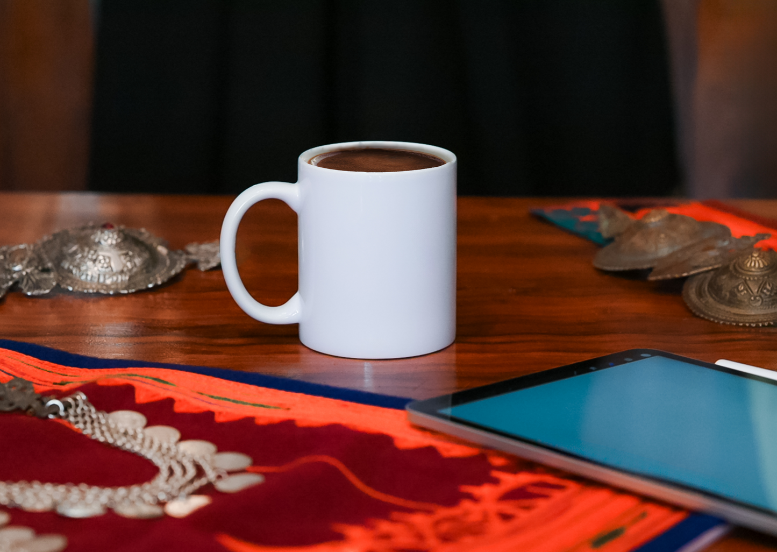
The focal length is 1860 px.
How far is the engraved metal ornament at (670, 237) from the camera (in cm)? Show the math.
Edges: (599, 224), (730, 236)
Physical size ≈ 7.5 cm
Size in pixels = √((730 − 599)² + (236 − 224)²) = 132 px
Depth = focal length × physical size / size in pixels = 1860 × 7.5 / 132 = 105.7 cm
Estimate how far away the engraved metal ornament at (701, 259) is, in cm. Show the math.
Edges: (652, 269), (769, 237)
Physical size ≈ 6.7 cm
Size in pixels = √((769 − 652)² + (269 − 237)²) = 121 px
Depth = focal length × physical size / size in pixels = 1860 × 6.7 / 121 = 103.0 cm
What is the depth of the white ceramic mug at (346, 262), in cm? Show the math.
Edges: (220, 249), (455, 249)
Physical size ≈ 11.9 cm
Size in pixels = 455 − 220 = 235 px
Depth = focal length × physical size / size in pixels = 1860 × 11.9 / 235 = 94.2 cm
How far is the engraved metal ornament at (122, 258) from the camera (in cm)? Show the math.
Edges: (44, 255), (186, 255)
Physical size ≈ 8.0 cm
Size in pixels = 186 − 44 = 142 px
Depth = focal length × physical size / size in pixels = 1860 × 8.0 / 142 = 104.8 cm
